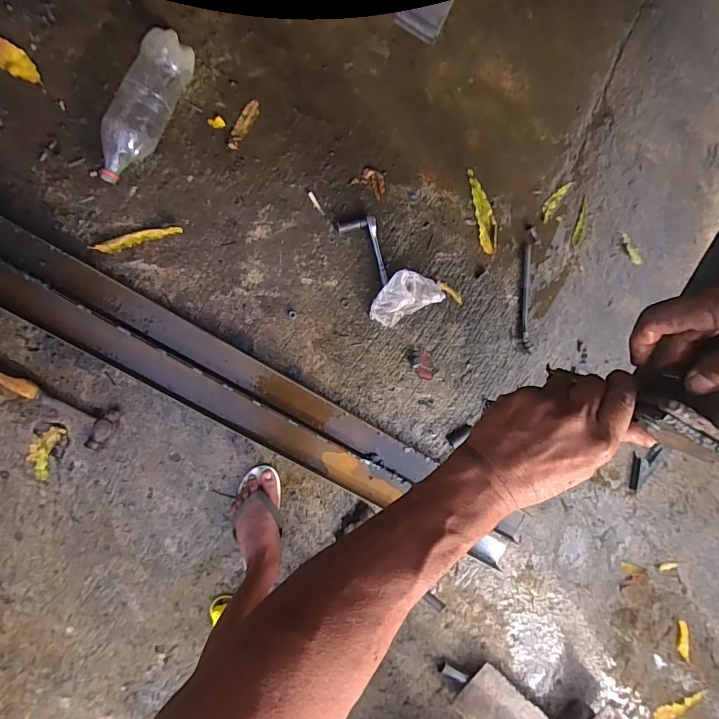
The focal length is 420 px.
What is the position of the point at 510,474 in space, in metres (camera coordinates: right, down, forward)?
(0.108, 0.082, 0.304)

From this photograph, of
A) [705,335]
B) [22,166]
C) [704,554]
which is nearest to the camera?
[705,335]

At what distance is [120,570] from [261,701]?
0.889 m

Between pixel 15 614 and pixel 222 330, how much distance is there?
743 mm

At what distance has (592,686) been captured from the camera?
106.4 cm

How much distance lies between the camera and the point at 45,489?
0.863 meters

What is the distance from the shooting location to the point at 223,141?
2.767ft

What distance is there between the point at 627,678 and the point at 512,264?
1104 millimetres

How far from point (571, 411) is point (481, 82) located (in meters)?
0.934

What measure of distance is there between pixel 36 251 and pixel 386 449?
789 millimetres

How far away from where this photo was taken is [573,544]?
105.7cm

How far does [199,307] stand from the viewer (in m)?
0.873

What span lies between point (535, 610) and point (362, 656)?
3.323 ft

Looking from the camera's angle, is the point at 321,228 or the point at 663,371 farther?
the point at 321,228

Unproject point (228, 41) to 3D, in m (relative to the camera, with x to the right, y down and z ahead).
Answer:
(-0.256, -0.619, 0.825)

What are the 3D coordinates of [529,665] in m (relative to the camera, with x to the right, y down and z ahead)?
(0.415, 0.743, 1.031)

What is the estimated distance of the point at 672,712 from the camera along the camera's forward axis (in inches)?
43.79

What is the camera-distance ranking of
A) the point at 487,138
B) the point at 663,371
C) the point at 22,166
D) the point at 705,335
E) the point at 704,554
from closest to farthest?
the point at 705,335, the point at 663,371, the point at 22,166, the point at 487,138, the point at 704,554

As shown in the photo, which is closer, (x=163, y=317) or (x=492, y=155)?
(x=163, y=317)

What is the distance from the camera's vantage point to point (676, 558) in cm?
111.1

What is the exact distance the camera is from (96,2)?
765 millimetres

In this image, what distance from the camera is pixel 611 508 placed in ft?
3.527

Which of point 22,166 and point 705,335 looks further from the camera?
point 22,166
